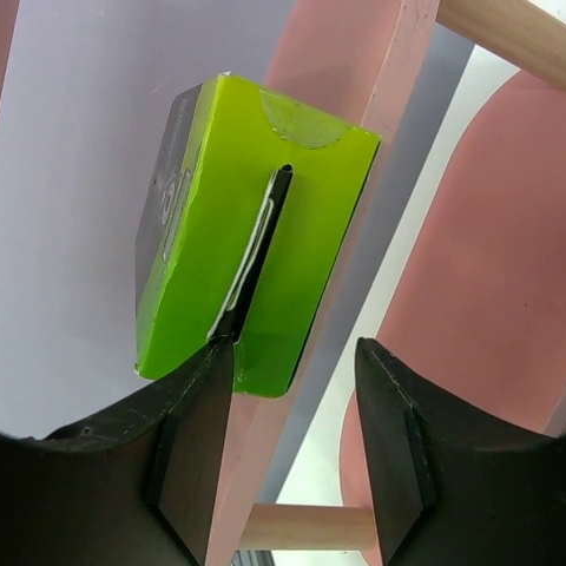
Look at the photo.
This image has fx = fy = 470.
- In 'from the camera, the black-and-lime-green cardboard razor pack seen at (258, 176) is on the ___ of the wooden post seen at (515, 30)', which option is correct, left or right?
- Left.
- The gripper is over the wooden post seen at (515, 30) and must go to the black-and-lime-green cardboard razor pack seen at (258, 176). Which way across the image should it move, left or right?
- Left.
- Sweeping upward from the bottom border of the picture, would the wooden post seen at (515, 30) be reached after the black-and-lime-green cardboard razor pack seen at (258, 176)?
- Yes.
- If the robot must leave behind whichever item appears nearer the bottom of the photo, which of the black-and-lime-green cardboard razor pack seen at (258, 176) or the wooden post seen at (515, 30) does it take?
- The wooden post.
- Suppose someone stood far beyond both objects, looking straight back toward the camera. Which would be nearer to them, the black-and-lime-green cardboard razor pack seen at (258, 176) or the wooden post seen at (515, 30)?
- The wooden post.
